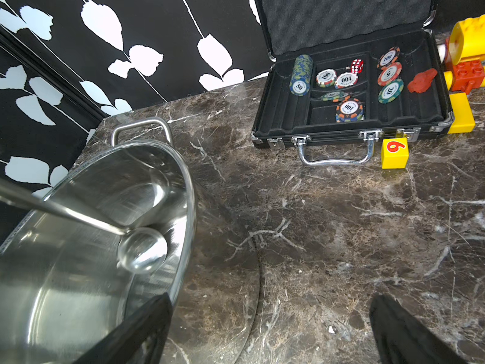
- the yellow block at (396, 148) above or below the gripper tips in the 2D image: Above.
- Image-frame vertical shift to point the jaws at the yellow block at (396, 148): Up.
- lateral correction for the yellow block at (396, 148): Right.
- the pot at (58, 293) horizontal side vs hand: Left.
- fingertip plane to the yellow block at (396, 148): 0.19 metres.
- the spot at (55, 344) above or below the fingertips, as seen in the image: Below.
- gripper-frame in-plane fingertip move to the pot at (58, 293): Left 0.26 metres, down 0.13 metres.
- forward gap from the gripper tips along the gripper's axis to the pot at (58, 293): 0.10 metres.
